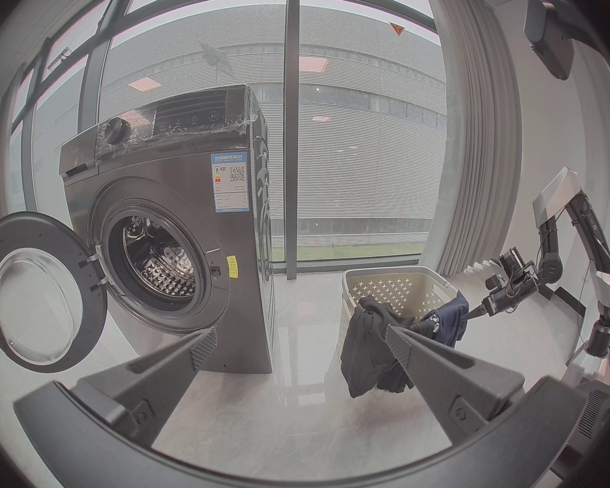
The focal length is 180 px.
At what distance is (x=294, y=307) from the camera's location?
3.033ft

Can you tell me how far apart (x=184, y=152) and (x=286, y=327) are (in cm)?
78.2

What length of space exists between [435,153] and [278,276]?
1.453m

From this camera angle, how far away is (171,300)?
18.27 inches

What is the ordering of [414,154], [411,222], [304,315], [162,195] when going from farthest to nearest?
1. [411,222]
2. [414,154]
3. [304,315]
4. [162,195]

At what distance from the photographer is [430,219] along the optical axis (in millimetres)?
1301

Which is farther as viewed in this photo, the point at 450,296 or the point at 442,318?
the point at 450,296

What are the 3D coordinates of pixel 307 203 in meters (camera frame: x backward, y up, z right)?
(-1.130, 0.261, 0.017)

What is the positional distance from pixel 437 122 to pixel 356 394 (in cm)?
162.1

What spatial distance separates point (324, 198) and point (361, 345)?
91.6 cm

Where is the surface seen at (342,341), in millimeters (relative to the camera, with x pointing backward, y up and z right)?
(-592, -351, 136)

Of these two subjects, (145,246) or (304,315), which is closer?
(145,246)

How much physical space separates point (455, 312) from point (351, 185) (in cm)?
92.4

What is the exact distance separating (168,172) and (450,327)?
779 millimetres

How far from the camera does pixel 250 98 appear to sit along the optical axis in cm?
25.0

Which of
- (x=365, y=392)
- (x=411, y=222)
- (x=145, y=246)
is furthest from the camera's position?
(x=411, y=222)

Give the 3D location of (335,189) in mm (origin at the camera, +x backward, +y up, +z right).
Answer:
(-1114, 347, 195)

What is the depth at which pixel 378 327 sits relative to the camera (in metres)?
0.369

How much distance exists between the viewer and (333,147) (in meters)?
0.999

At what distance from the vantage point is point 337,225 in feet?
4.006

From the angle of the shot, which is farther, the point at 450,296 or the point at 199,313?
the point at 450,296

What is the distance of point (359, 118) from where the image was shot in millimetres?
934

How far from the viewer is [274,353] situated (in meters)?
0.658
